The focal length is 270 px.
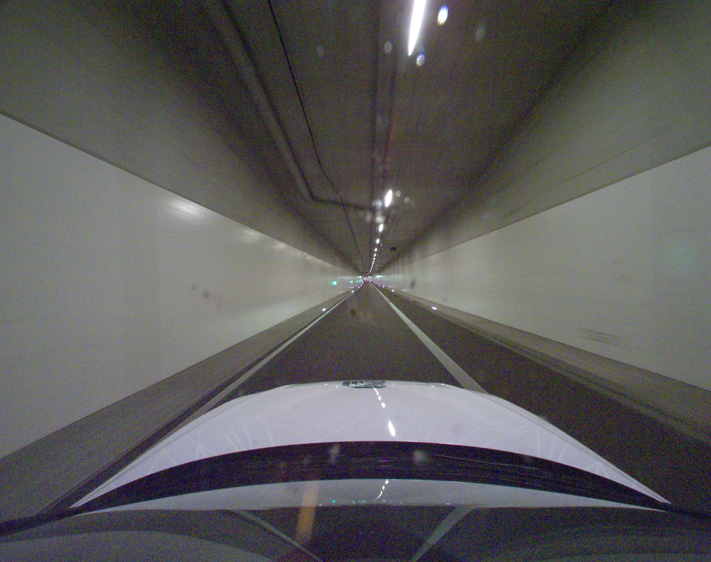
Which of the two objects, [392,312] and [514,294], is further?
[392,312]

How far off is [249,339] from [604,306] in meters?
7.72

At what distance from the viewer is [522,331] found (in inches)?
287

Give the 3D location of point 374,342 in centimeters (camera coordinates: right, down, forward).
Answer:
(36, 155, 662)

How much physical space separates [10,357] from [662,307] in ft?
25.2

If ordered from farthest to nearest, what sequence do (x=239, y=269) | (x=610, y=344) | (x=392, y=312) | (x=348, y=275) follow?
(x=348, y=275), (x=392, y=312), (x=239, y=269), (x=610, y=344)

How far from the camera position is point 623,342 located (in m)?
4.48

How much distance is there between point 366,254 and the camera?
116 ft

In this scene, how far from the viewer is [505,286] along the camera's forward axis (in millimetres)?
8247

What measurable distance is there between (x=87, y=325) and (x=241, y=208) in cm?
462

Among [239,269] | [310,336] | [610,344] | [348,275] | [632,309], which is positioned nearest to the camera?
[632,309]

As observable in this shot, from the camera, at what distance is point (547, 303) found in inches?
249

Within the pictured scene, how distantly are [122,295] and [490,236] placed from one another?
31.5 ft

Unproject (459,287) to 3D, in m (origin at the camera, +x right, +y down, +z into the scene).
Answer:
(4.60, 0.37, 12.43)

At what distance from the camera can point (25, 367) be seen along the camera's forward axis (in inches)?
98.0

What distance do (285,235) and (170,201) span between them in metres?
6.32

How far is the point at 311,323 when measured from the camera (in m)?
9.68

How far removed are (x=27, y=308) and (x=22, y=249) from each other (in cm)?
55

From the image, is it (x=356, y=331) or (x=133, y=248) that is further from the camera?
(x=356, y=331)

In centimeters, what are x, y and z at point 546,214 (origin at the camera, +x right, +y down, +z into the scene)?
(436, -151, 626)

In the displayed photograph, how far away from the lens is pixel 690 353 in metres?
3.54

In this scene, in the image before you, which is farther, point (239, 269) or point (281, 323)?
point (281, 323)

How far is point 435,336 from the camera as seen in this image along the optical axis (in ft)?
23.5
